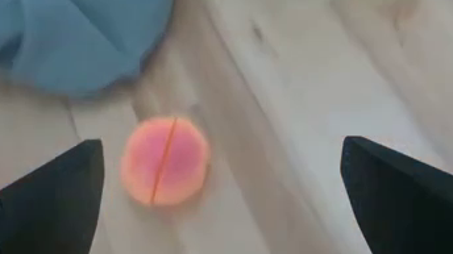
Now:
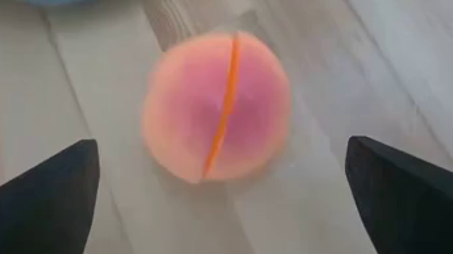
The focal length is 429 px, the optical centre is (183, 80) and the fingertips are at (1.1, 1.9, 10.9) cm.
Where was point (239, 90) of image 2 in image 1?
[173, 150]
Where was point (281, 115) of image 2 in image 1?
[199, 166]
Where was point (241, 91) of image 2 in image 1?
[174, 150]
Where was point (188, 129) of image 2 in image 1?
[144, 172]
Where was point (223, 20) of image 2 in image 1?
[179, 109]
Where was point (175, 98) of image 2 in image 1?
[140, 155]
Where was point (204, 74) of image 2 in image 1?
[156, 141]
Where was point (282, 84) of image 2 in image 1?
[201, 148]
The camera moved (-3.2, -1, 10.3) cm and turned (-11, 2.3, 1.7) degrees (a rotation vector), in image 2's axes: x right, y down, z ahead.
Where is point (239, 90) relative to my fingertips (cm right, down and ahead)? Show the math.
Match in image 1: (173, 150)
Lens distortion: small
Corrected for the turn = (173, 150) rotated by (11, -2.3, -1.7) degrees = (157, 68)
Shift in x = 157 - 239 = -82 px
Pixels from centre = 157 - 183 = -26 px
Depth = (focal length * move right - pixels from centre * move ahead) / shift = (429 * (-3.2) - (-26) * 10.3) / (-82) = (-1372.8 - (-267.8)) / (-82) = -1105 / (-82) = 13.5 cm
Right of the camera = (x - centre x) * depth / focal length = (239 - 183) * 13.5 / 429 = 1.8 cm
Down from the camera = (y - centre y) * depth / focal length = (90 - 80) * 13.5 / 429 = 0.3 cm
From the fingertips = (right, down, depth) - fingertips = (1.8, 0.3, 13.5) - (1.1, 1.9, 10.9) = (0.7, -1.6, 2.6) cm
Between the fingers? no
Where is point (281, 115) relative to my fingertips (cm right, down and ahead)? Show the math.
Match in image 1: (199, 166)
Lens distortion: small
Corrected for the turn = (199, 166) rotated by (11, -2.3, -1.7) degrees = (183, 82)
Shift in x = 183 - 281 = -98 px
Pixels from centre = 183 - 183 = 0 px
Depth = (focal length * move right - pixels from centre * move ahead) / shift = (429 * (-3.2) - 0 * 10.3) / (-98) = (-1372.8 - 0) / (-98) = -1372.8 / (-98) = 14.0 cm
Right of the camera = (x - centre x) * depth / focal length = (281 - 183) * 14.0 / 429 = 3.2 cm
Down from the camera = (y - centre y) * depth / focal length = (115 - 80) * 14.0 / 429 = 1.1 cm
From the fingertips = (right, down, depth) - fingertips = (3.2, 1.1, 14.0) - (1.1, 1.9, 10.9) = (2.1, -0.8, 3.1) cm
Between the fingers? no
